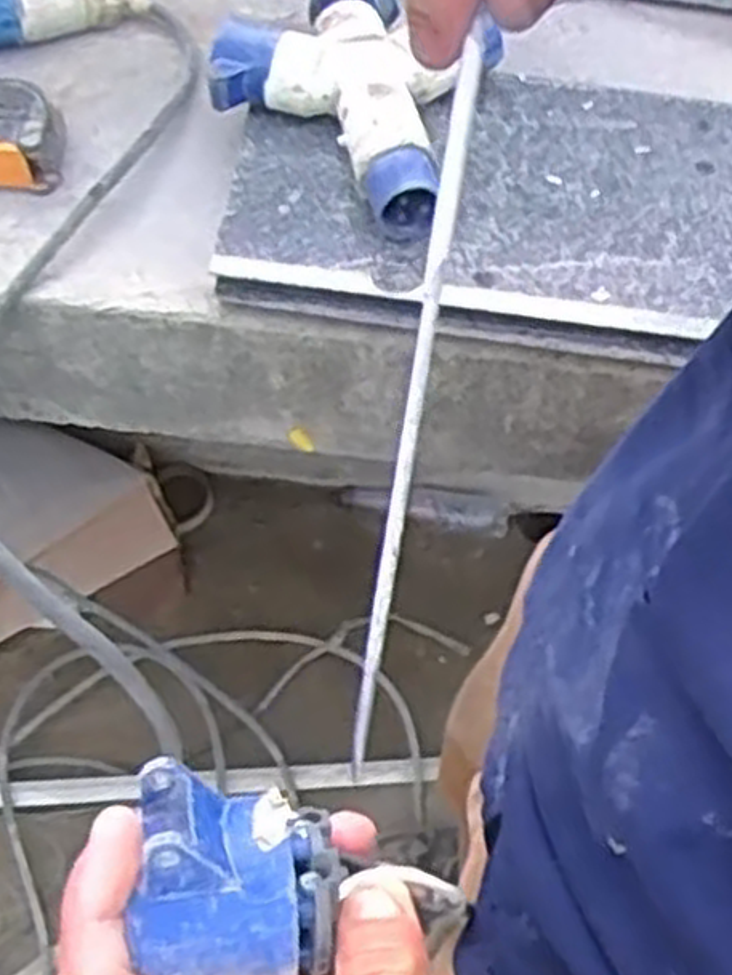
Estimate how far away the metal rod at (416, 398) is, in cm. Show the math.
Endpoints: (481, 23), (355, 754)
Physical size ~ 16.2 cm
Size in the image = sqrt((481 - 355)**2 + (754 - 23)**2) = 742 px
Focal length ~ 1130 px
Distance = focal length * physical size / size in the image = 1130 * 16.2 / 742 = 24.7 cm
